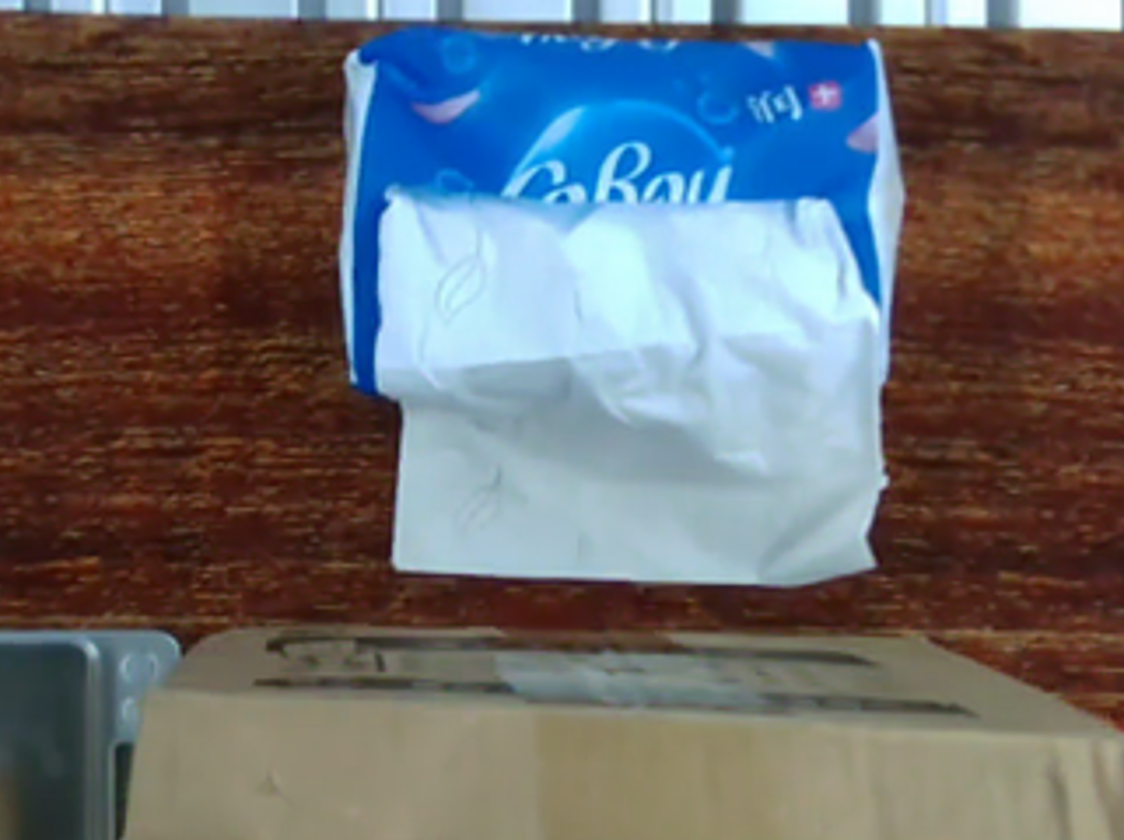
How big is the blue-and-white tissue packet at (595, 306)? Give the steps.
Real span ≈ 13.9 cm
Edges: (346, 298), (885, 317)
Span in pixels = √((885 − 346)² + (317 − 298)²) = 539 px
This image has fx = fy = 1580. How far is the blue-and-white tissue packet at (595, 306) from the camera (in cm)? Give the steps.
Distance from the camera = focal length × real span / span in pixels = 1580 × 13.9 / 539 = 40.7 cm
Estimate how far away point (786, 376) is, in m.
0.419
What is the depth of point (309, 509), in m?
0.466
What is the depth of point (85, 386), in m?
0.466
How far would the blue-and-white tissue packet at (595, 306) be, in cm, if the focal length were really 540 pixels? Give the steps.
Distance from the camera = focal length × real span / span in pixels = 540 × 13.9 / 539 = 13.9 cm
